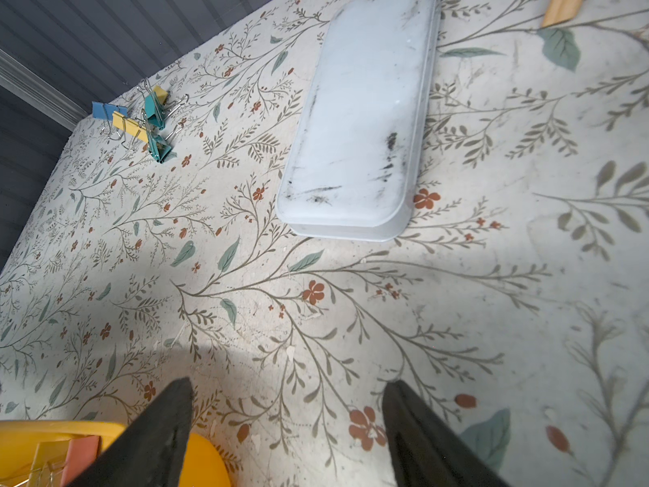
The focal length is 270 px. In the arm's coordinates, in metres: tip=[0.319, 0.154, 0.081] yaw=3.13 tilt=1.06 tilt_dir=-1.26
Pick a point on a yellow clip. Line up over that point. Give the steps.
Yellow clip: at (127, 124)
Spot straight below the gripper: (355, 397)
Offset right in the image: about -0.284 m
Offset up in the image: about 0.321 m
Image right, in the arm's axes = (cos(yaw), sin(yaw)) = (cos(3.13), sin(3.13)) = (-1.000, 0.012)
Image up, in the arm's axes = (-sin(yaw), cos(yaw)) = (-0.012, -1.000)
Move = offset right * image right + offset up * image up = -0.284 * (-1.000, 0.012) + 0.321 * (-0.012, -1.000) = (0.280, -0.324) m
Target = tip + move = (0.319, 0.154) + (0.280, -0.324) = (0.599, -0.170) m
Distance to move = sqrt(0.280^2 + (-0.324)^2) = 0.428 m
Lined up before moving (within 0.02 m)? 0.428 >= 0.02, so no
